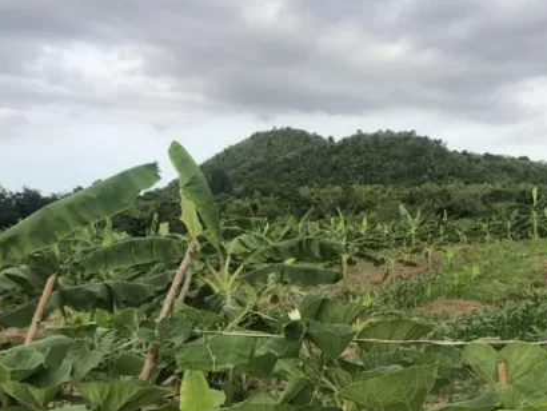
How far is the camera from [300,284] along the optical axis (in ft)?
16.7

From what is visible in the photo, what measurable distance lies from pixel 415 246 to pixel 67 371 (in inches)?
433

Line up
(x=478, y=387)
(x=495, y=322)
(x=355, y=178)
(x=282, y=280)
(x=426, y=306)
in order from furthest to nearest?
(x=355, y=178) > (x=426, y=306) > (x=495, y=322) > (x=282, y=280) > (x=478, y=387)

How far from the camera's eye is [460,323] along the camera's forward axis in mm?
6140

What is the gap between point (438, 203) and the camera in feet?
94.9

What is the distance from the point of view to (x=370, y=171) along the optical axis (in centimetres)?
5166

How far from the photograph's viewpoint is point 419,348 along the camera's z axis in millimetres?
1809

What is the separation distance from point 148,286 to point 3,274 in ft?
2.70

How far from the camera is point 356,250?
421 inches

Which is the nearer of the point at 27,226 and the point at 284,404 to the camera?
the point at 284,404

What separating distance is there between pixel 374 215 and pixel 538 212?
7.81m

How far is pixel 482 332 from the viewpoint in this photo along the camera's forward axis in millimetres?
5866

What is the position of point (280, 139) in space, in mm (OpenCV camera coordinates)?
(740, -5767, 67958)

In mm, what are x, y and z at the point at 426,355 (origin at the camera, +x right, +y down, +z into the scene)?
(307, 301, 1484)

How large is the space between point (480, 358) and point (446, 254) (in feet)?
33.6

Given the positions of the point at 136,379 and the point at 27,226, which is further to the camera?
the point at 27,226

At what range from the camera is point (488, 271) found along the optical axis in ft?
32.8

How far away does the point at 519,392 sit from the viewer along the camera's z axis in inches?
47.9

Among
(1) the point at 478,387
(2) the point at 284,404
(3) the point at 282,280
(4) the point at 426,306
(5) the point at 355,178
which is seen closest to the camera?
(2) the point at 284,404

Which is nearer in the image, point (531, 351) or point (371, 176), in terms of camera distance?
point (531, 351)

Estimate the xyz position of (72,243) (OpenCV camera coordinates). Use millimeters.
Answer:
(-3222, 636, 12656)

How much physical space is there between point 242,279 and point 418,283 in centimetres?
459

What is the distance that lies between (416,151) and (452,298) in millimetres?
47294
